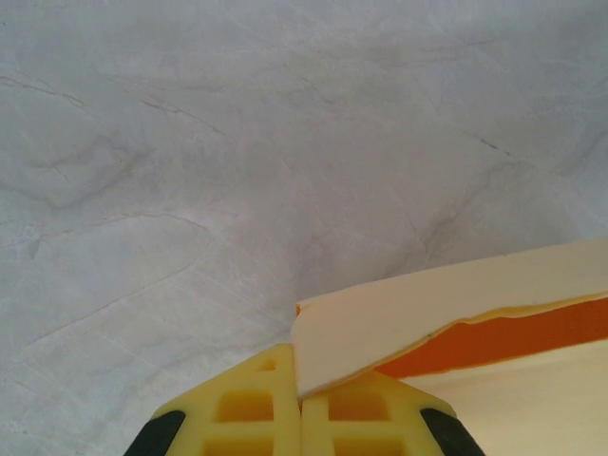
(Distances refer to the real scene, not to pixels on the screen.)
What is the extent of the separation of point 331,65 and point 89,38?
0.141m

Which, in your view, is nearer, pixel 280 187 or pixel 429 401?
pixel 429 401

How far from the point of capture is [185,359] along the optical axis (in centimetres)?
20.1

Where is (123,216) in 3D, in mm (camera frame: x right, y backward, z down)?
(-98, -207, -7)

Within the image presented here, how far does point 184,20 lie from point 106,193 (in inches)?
4.29

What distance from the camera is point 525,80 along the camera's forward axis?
0.674ft

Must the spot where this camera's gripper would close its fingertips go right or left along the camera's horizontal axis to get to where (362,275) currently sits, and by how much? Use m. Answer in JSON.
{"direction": "right", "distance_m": 0.034}

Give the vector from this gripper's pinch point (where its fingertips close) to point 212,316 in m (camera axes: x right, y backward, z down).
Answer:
(-0.048, -0.110, 0.012)

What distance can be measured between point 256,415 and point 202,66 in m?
0.196

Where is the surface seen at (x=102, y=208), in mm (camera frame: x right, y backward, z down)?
(-110, -208, -12)

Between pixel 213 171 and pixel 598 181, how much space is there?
210mm

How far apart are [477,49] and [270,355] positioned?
208 millimetres

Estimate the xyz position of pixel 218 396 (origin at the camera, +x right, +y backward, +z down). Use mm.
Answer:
(-15, -68, 31)

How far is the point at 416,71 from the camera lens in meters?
0.207

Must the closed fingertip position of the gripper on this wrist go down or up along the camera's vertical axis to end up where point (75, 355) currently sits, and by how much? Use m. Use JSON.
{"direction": "down", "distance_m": 0.034}

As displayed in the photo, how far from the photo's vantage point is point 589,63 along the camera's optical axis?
0.205 metres

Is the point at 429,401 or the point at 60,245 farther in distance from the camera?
the point at 60,245

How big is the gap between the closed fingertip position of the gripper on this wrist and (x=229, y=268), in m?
0.118

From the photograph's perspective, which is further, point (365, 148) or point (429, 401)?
point (365, 148)

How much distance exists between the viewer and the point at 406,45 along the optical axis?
0.209 metres

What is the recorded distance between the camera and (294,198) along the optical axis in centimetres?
20.5

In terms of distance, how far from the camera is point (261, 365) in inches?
3.19

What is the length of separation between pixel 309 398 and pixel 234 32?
0.681 ft

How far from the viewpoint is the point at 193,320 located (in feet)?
0.664

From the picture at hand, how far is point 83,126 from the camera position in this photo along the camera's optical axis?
211mm
